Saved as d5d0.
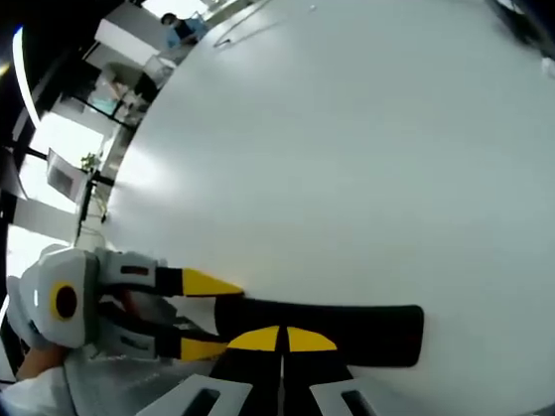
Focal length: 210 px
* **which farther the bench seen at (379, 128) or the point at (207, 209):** the point at (207, 209)
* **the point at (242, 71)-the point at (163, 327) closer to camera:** the point at (163, 327)
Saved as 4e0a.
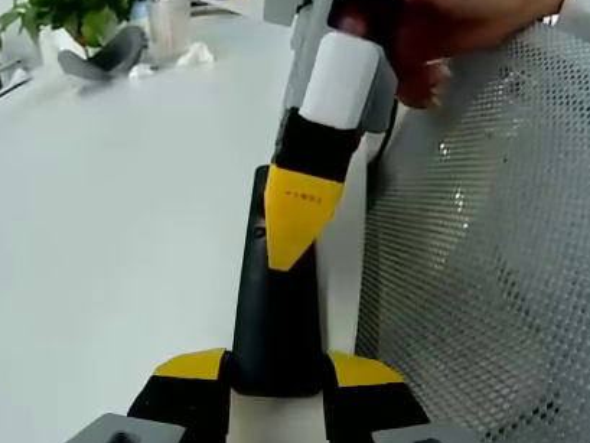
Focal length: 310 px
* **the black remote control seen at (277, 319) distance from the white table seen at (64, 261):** 15.1 centimetres
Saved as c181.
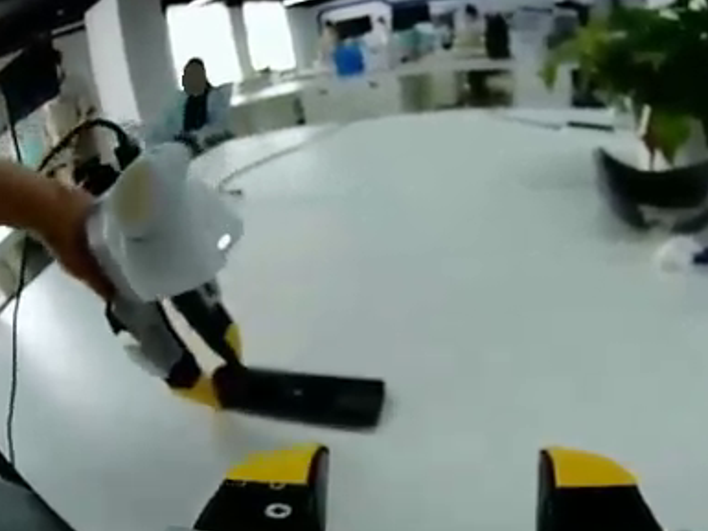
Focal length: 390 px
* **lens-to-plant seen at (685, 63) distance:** 26.8 centimetres
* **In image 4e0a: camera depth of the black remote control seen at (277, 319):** 11.6 centimetres
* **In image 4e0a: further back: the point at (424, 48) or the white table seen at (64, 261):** the white table seen at (64, 261)
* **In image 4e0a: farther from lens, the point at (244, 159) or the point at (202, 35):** the point at (202, 35)
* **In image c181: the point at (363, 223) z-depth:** 51.6 centimetres
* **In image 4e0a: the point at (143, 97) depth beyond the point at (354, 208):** 15.3 centimetres
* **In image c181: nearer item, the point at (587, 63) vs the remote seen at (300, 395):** the remote seen at (300, 395)
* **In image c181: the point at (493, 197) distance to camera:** 50.4 centimetres
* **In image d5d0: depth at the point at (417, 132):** 12.9 centimetres
